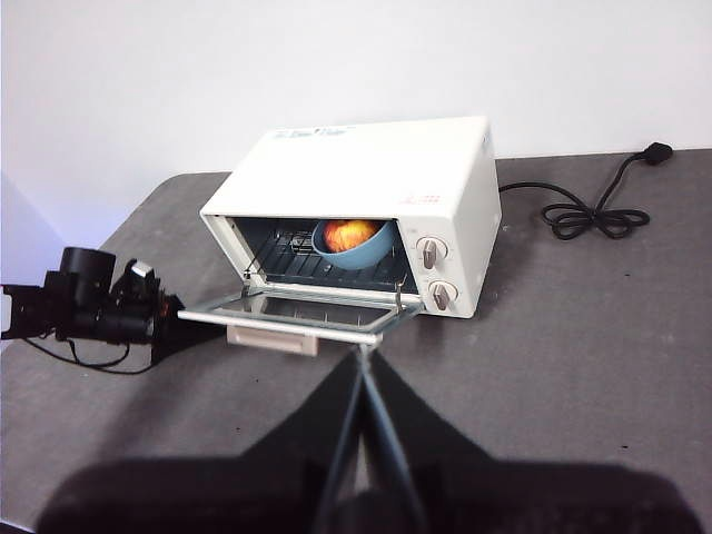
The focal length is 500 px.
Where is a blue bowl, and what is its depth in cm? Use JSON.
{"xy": [369, 253], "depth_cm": 62.6}
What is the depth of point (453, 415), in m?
0.596
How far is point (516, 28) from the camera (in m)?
0.757
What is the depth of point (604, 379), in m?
0.579
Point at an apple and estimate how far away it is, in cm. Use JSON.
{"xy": [342, 234], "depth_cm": 63.0}
